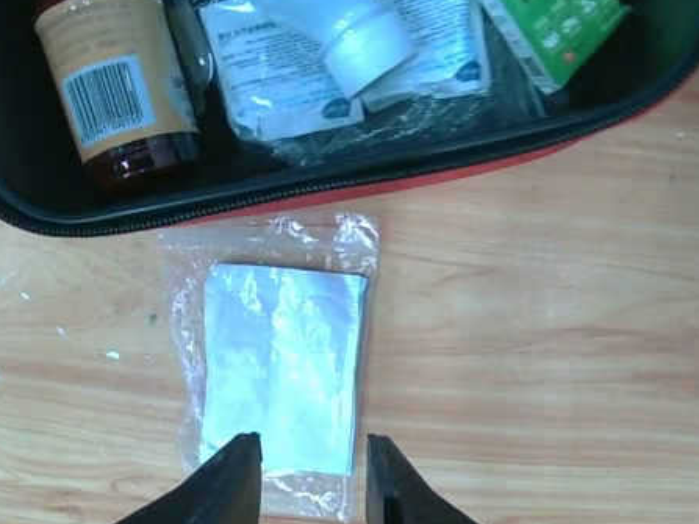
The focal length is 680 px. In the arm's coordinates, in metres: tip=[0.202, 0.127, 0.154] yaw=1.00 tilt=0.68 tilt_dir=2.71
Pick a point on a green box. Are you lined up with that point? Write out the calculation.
Green box: pixel (552, 22)
Spot straight below the gripper: (361, 348)
Offset right in the image: about 0.065 m
Offset up in the image: about 0.115 m
Image right, in the arm's axes = (cos(yaw), sin(yaw)) = (cos(1.00), sin(1.00)) = (0.540, 0.841)
Image up, in the arm's axes = (-sin(yaw), cos(yaw)) = (-0.841, 0.540)
Move = offset right * image right + offset up * image up = 0.065 * (0.540, 0.841) + 0.115 * (-0.841, 0.540) = (-0.062, 0.117) m
Target = tip + move = (0.202, 0.127) + (-0.062, 0.117) = (0.140, 0.244) m
Distance to move = sqrt((-0.062)^2 + 0.117^2) = 0.132 m
Lined up (within 0.02 m)? 0.132 >= 0.02, so no
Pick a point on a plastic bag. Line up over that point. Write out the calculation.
Plastic bag: pixel (272, 276)
Spot straight below the gripper: (361, 348)
Offset right in the image: about -0.037 m
Offset up in the image: about 0.030 m
Image right, in the arm's axes = (cos(yaw), sin(yaw)) = (cos(1.00), sin(1.00)) = (0.540, 0.841)
Image up, in the arm's axes = (-sin(yaw), cos(yaw)) = (-0.841, 0.540)
Move = offset right * image right + offset up * image up = -0.037 * (0.540, 0.841) + 0.030 * (-0.841, 0.540) = (-0.045, -0.015) m
Target = tip + move = (0.202, 0.127) + (-0.045, -0.015) = (0.157, 0.112) m
Distance to move = sqrt((-0.045)^2 + (-0.015)^2) = 0.047 m
Lined up already (within 0.02 m)? 0.047 >= 0.02, so no
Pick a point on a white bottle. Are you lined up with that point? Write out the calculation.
White bottle: pixel (346, 21)
Spot straight below the gripper: (361, 348)
Offset right in the image: about -0.001 m
Offset up in the image: about 0.113 m
Image right, in the arm's axes = (cos(yaw), sin(yaw)) = (cos(1.00), sin(1.00)) = (0.540, 0.841)
Image up, in the arm's axes = (-sin(yaw), cos(yaw)) = (-0.841, 0.540)
Move = offset right * image right + offset up * image up = -0.001 * (0.540, 0.841) + 0.113 * (-0.841, 0.540) = (-0.096, 0.060) m
Target = tip + move = (0.202, 0.127) + (-0.096, 0.060) = (0.106, 0.187) m
Distance to move = sqrt((-0.096)^2 + 0.060^2) = 0.113 m
Lined up (within 0.02 m)? 0.113 >= 0.02, so no
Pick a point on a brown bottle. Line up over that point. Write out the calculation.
Brown bottle: pixel (102, 28)
Spot straight below the gripper: (361, 348)
Offset right in the image: about -0.082 m
Offset up in the image: about 0.113 m
Image right, in the arm's axes = (cos(yaw), sin(yaw)) = (cos(1.00), sin(1.00)) = (0.540, 0.841)
Image up, in the arm's axes = (-sin(yaw), cos(yaw)) = (-0.841, 0.540)
Move = offset right * image right + offset up * image up = -0.082 * (0.540, 0.841) + 0.113 * (-0.841, 0.540) = (-0.139, -0.008) m
Target = tip + move = (0.202, 0.127) + (-0.139, -0.008) = (0.063, 0.119) m
Distance to move = sqrt((-0.139)^2 + (-0.008)^2) = 0.139 m
Lined up already (within 0.02 m)? 0.139 >= 0.02, so no
